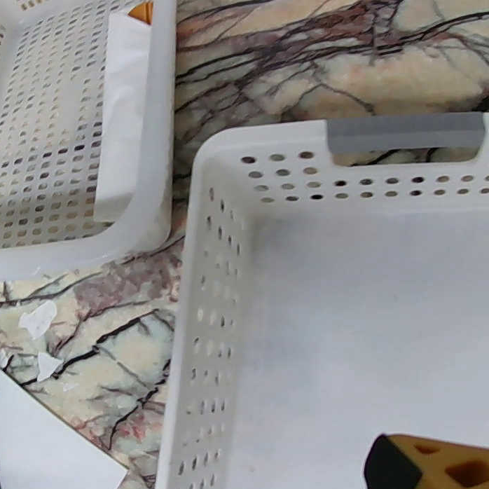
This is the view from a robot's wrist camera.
For horizontal centring in the photo, must the white paper napkin at (59, 481) travel left or right? -> right
Quick one: down or up in the image to get the gripper clear of the white paper napkin at (59, 481)? -> up
